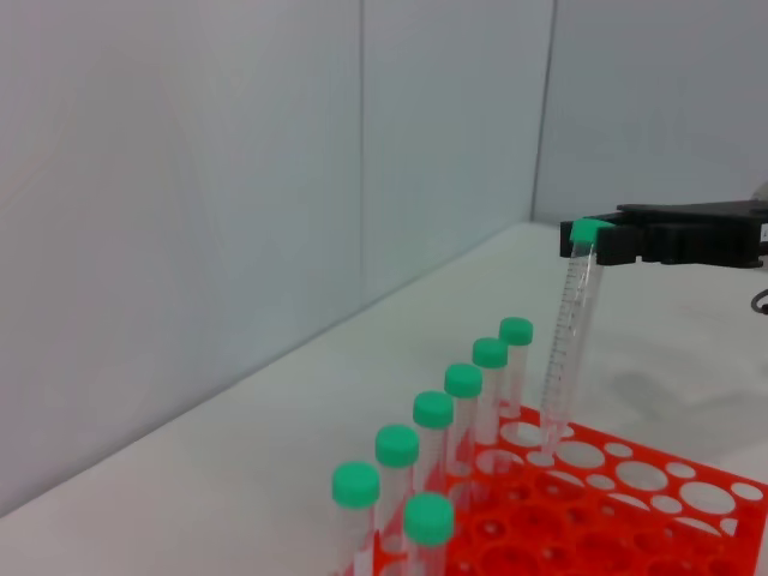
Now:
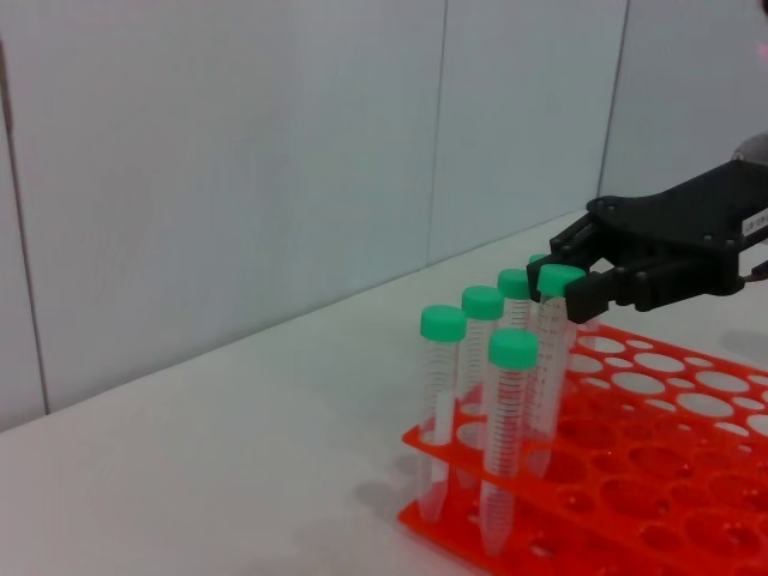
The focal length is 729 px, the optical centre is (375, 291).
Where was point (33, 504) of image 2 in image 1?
out of view
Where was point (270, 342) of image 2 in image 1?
[197, 428]
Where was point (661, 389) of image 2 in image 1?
[587, 478]
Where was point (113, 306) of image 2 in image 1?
[23, 424]
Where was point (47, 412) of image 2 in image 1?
out of view
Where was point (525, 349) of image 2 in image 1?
[436, 527]
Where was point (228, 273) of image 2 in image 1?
[147, 363]
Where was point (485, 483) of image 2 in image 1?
out of view
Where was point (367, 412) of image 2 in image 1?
[297, 514]
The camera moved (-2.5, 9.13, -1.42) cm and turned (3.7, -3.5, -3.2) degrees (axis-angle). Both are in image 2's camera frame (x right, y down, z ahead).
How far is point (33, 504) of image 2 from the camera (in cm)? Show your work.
Same point in image 1: out of view, so can't triangulate
Estimated depth ≈ 37.1 cm
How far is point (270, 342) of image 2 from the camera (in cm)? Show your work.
Same point in image 1: (197, 428)
Lens distortion: small
Without the rotation = (197, 428) rotated by (-3.7, 3.5, 3.2) degrees = (233, 466)
Disparity in y = 466 - 342 = 124 px
Pixels from centre = 466 - 291 = 175 px
Depth = (focal length * move down - pixels from centre * move ahead) / disparity = (729 * 9.13 - 175 * (-1.42)) / 124 = (6655.77 - (-248.5)) / 124 = 6904.27 / 124 = 55.7 cm
